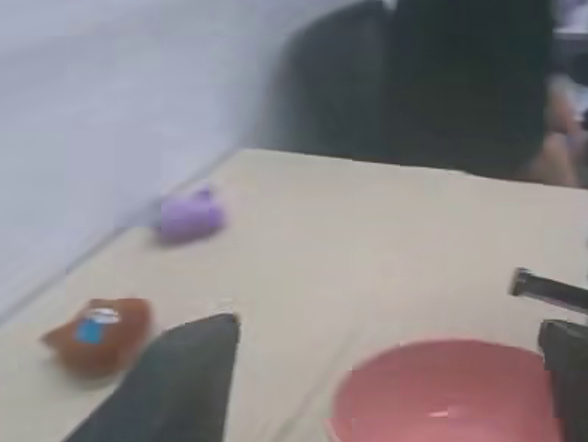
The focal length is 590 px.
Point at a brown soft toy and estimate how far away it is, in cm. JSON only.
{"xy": [105, 336], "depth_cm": 54.5}
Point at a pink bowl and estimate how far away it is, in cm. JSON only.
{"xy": [443, 426], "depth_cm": 27.8}
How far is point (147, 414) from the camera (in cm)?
6.9
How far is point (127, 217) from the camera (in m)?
0.80
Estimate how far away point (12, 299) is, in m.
0.68
